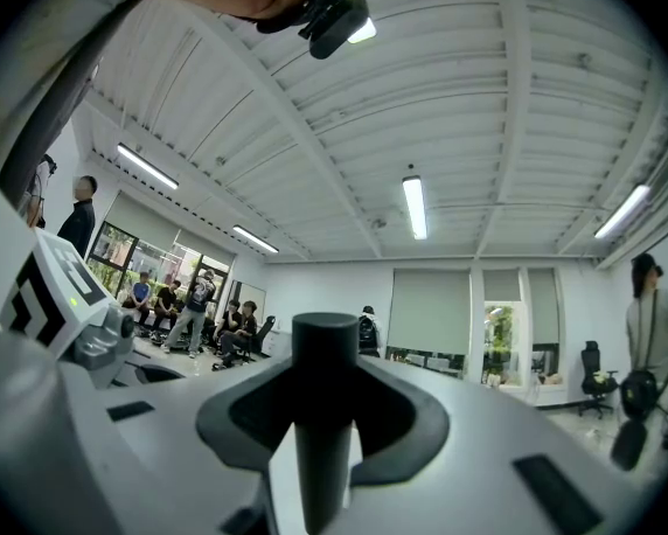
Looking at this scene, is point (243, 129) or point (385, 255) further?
point (385, 255)

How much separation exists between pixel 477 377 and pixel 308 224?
13.511 ft

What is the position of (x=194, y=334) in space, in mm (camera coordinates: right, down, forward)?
(-2383, 1157, 2421)

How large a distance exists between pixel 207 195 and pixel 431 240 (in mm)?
4319

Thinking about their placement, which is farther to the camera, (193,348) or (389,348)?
(389,348)

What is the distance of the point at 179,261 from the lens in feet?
11.698

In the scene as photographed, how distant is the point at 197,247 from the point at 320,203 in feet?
11.900

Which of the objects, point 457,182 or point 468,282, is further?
point 468,282

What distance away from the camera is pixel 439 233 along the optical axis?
2.787 metres

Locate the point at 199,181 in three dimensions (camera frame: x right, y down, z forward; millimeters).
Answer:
(-2078, -1339, 2154)

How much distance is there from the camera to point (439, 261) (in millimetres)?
3314

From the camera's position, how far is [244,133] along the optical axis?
157.5 centimetres

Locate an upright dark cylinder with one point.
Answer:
(322, 411)

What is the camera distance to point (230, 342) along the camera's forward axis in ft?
9.077

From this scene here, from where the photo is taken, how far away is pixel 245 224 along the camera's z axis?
3.692 meters

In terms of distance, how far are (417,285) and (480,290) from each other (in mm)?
1227

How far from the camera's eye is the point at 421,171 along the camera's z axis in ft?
5.797

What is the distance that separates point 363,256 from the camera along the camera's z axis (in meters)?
3.845
